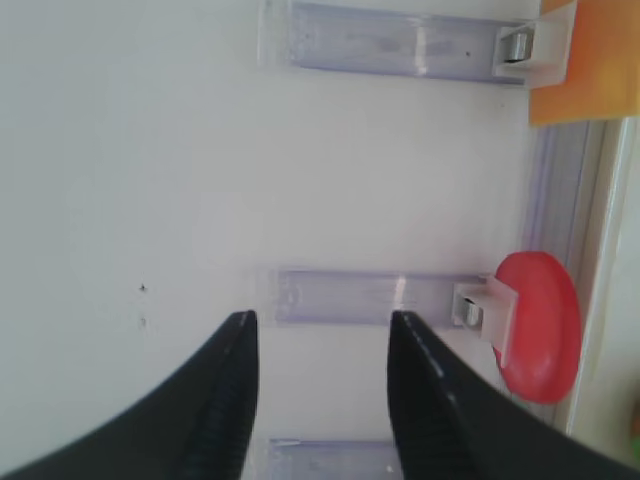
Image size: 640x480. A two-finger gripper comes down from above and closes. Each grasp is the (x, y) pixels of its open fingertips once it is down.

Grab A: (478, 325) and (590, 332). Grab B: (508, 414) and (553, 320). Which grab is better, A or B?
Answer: A

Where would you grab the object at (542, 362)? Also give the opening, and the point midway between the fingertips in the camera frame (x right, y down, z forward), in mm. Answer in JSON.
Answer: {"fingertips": [[478, 348], [592, 306]], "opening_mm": 63, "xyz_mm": [111, 56, 255]}

